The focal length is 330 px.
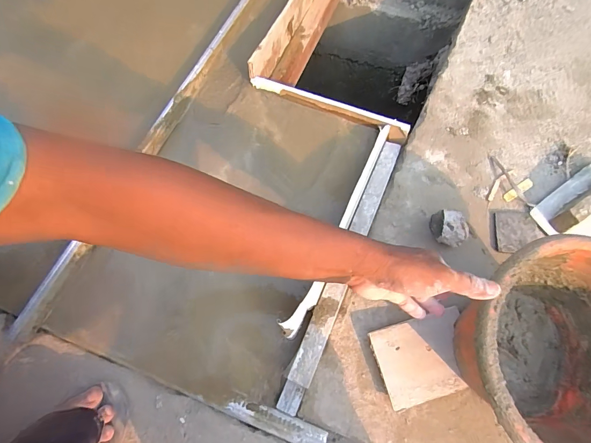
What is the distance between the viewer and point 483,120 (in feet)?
1.989

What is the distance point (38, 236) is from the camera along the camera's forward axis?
0.652ft

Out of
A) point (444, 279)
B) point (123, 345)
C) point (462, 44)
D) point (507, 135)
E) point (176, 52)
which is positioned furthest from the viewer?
point (176, 52)

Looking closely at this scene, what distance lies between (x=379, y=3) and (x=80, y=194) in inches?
37.82

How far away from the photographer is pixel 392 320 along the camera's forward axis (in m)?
0.487

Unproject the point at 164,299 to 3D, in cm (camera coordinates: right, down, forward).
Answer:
(-19.7, 11.8, 49.8)

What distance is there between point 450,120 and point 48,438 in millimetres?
708

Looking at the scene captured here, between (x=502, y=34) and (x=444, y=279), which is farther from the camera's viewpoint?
(x=502, y=34)

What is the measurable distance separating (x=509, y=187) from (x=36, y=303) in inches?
29.89

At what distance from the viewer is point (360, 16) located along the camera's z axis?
0.907m

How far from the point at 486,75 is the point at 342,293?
0.516 meters

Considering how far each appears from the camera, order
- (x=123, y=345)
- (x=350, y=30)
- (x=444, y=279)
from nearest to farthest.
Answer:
(x=444, y=279) → (x=123, y=345) → (x=350, y=30)

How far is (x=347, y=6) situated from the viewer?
2.922ft

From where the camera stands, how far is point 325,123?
614mm

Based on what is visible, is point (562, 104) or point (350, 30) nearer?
point (562, 104)

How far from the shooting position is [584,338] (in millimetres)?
442

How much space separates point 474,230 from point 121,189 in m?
0.520

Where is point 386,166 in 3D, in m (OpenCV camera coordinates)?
(0.163, -0.098, 0.592)

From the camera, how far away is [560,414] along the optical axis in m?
0.426

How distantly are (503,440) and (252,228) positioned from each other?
0.468m

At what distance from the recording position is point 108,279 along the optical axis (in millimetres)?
506

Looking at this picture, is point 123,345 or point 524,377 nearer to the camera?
point 524,377

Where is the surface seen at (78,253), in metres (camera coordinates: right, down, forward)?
(-0.332, 0.050, 0.506)
